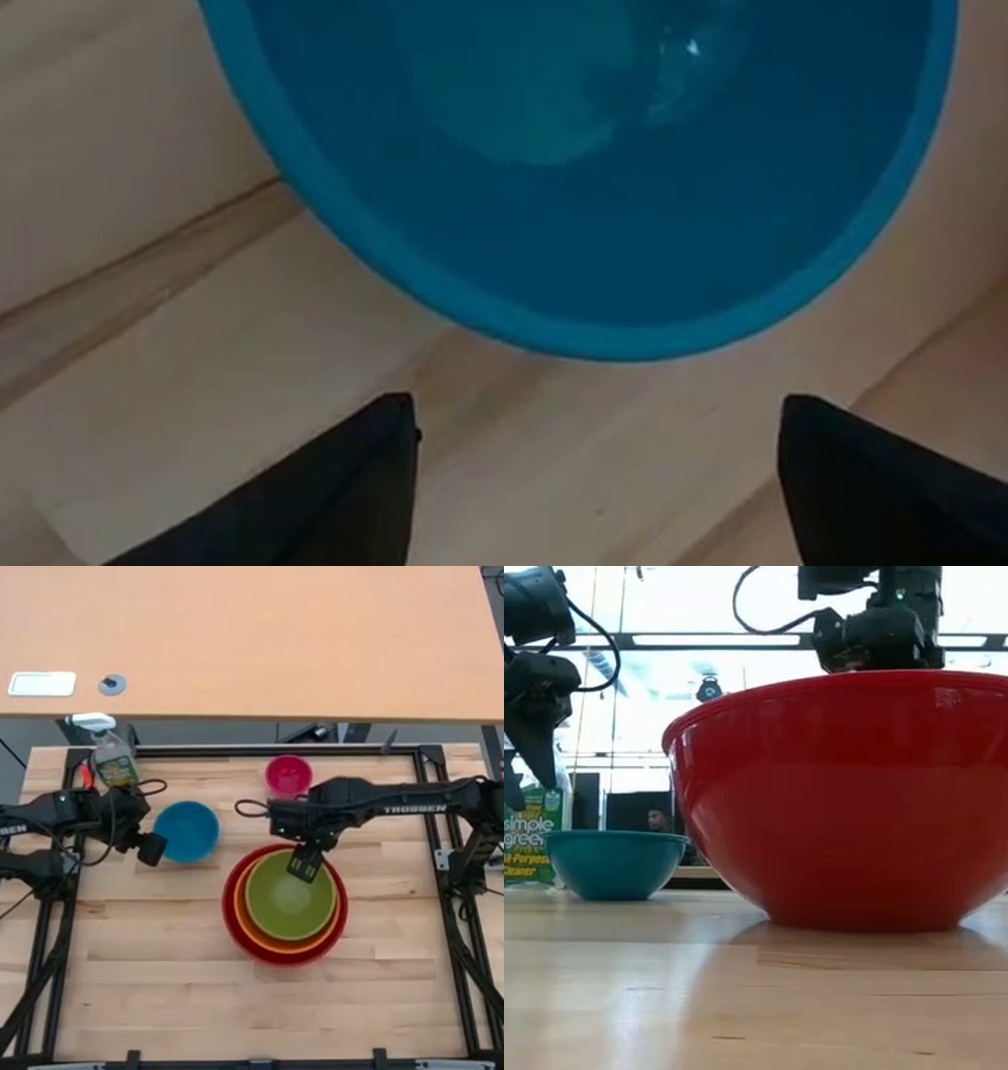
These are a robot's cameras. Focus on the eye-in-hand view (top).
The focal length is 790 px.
1. For the fingertips to meet the blue bowl @ <564, 76>, what sideways, vertical and forward/back shift is required?
Left: 0.6 centimetres, up: 4.0 centimetres and forward: 10.8 centimetres
